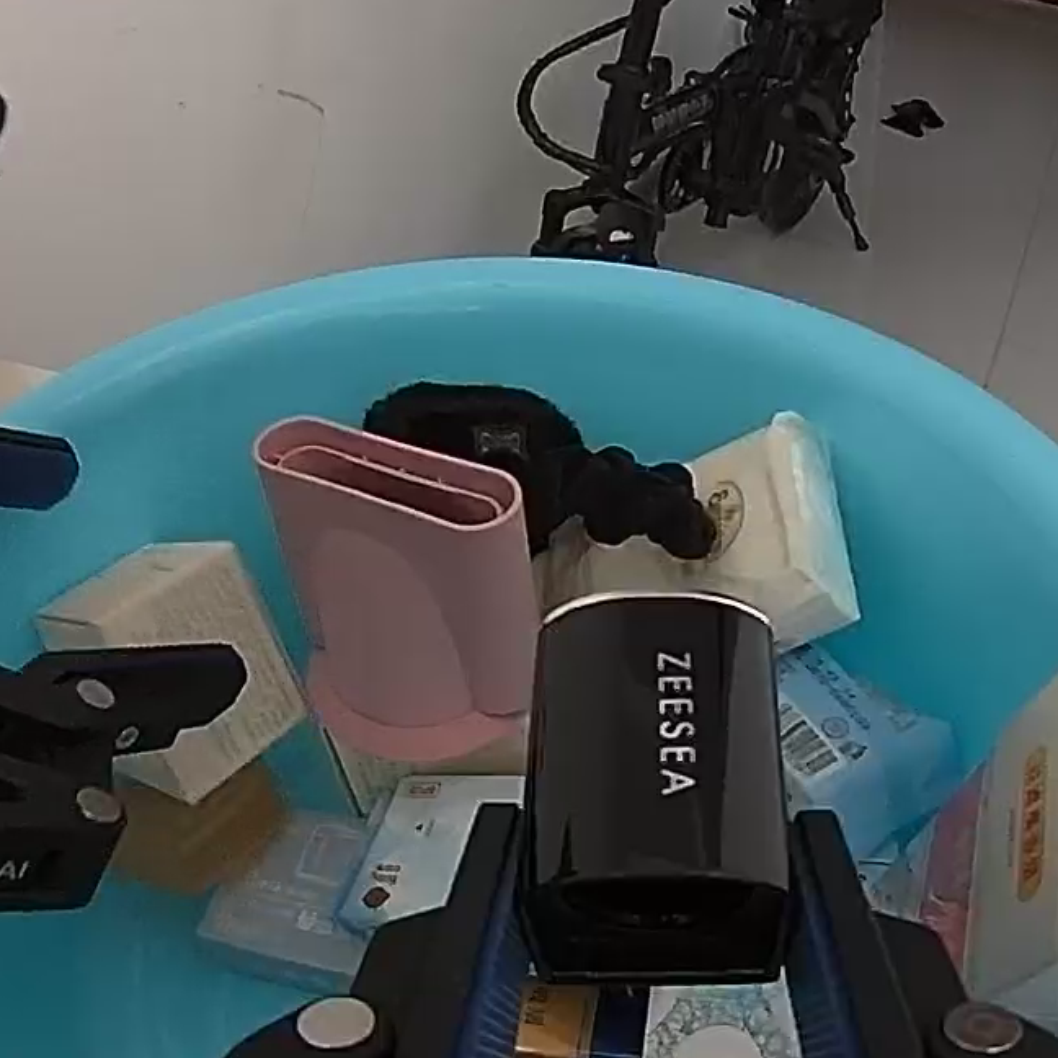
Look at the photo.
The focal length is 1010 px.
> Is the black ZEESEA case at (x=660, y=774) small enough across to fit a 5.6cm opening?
yes
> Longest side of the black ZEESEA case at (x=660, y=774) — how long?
approximately 4.8cm
